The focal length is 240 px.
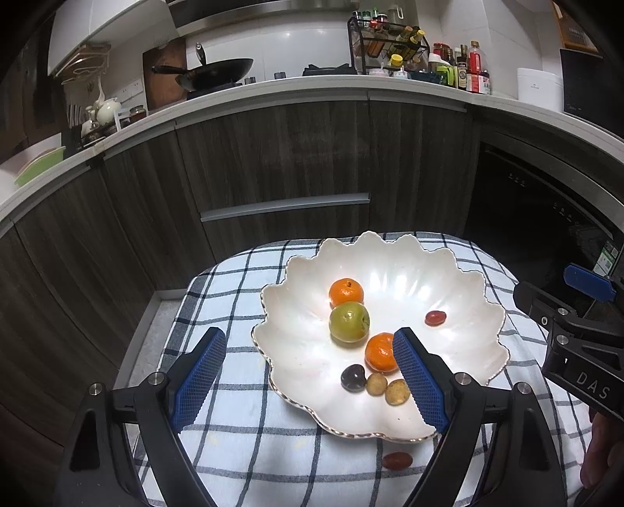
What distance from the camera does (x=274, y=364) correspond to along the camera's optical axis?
21.2cm

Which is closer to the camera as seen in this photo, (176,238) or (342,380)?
(342,380)

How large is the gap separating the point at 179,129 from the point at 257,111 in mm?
252

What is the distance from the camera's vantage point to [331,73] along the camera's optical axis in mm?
645

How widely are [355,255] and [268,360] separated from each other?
0.20m

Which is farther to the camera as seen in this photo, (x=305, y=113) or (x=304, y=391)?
(x=305, y=113)

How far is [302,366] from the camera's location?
247mm

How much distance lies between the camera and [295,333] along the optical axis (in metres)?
0.28

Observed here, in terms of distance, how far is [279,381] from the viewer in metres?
0.19

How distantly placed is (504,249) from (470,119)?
1.471 feet

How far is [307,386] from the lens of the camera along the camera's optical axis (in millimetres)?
220

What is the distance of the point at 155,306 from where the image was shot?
3.194 ft

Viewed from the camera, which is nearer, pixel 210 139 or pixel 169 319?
pixel 210 139

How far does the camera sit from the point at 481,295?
0.24m

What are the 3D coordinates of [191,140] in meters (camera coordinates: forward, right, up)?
(0.597, -0.359, 0.385)

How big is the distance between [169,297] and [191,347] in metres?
0.89

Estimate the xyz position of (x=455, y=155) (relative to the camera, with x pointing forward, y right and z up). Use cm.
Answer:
(64.8, 50.6, 38.3)

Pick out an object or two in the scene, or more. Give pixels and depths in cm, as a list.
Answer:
- wok (218, 72): 61.3 cm
- white scalloped bowl (449, 281): 28.9 cm
- green apple (349, 322): 25.2 cm
- dark plum (353, 377): 22.0 cm
- red grape tomato (435, 318): 27.1 cm
- red fruit (397, 460): 15.3 cm
